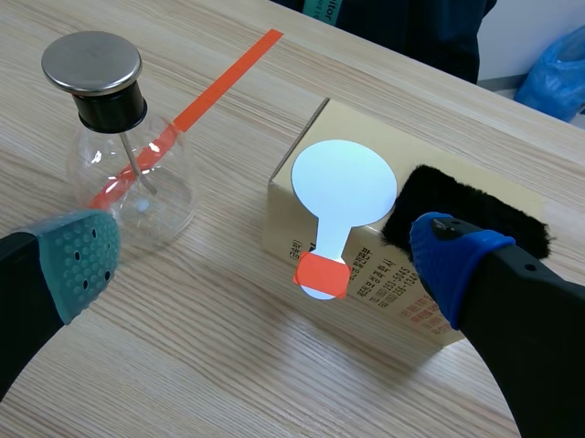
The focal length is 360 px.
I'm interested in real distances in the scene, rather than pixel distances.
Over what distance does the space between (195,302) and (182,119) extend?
208 mm

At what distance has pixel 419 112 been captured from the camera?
453 mm

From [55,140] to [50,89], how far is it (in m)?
0.078

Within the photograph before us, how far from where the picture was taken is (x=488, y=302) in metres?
0.081

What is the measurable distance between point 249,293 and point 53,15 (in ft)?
1.493

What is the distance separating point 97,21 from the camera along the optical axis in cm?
46.3

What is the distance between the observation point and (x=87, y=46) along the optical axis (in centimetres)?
20.1

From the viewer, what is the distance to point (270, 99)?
431 millimetres

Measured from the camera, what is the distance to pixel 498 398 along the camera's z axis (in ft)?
0.952

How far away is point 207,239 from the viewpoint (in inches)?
12.88

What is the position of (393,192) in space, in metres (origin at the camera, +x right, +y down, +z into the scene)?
(0.063, -0.016, 0.235)

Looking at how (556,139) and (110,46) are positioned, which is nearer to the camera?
(110,46)

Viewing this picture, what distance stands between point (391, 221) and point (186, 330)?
0.184m

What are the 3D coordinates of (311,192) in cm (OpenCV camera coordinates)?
(0.8, -1.5, 23.2)

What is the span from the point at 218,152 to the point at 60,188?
0.153 meters

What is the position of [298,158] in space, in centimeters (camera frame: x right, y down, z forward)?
(0.0, -3.9, 24.2)

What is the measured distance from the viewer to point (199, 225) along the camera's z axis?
33.3 centimetres

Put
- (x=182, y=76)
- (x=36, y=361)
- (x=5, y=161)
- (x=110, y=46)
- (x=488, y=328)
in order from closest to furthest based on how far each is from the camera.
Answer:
(x=488, y=328) → (x=110, y=46) → (x=36, y=361) → (x=5, y=161) → (x=182, y=76)

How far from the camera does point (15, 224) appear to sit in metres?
0.309

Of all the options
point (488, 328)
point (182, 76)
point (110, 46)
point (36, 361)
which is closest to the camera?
point (488, 328)

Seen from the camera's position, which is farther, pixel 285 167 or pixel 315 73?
pixel 315 73

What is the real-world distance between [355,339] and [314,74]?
1.099 feet
